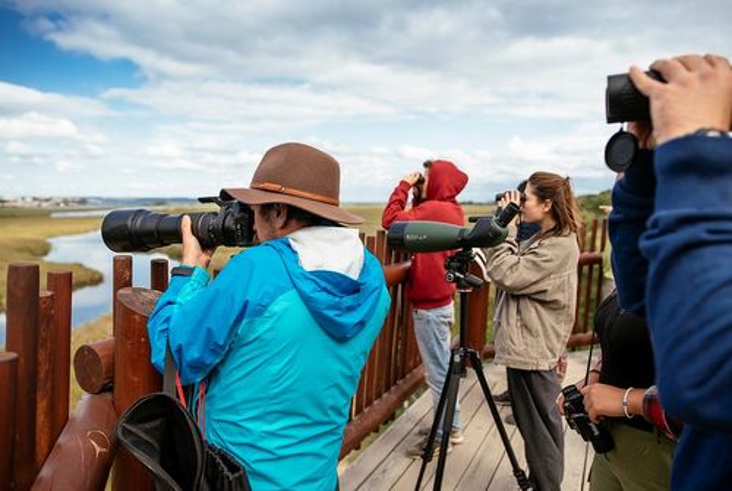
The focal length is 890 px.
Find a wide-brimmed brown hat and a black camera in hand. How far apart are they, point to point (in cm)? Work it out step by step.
Wide-brimmed brown hat: pixel (296, 182), depth: about 239.0 cm
Black camera in hand: pixel (169, 227), depth: about 250.7 cm
Gap across the image: about 38.6 cm
Depth gap = 250.7 - 239.0 = 11.7 cm
Straight-line distance = sqrt(gap across the image^2 + depth gap^2) = sqrt(38.6^2 + 11.7^2) = 40.3 cm
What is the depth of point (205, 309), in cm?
215.8
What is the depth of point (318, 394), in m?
2.330
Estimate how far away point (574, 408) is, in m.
2.494
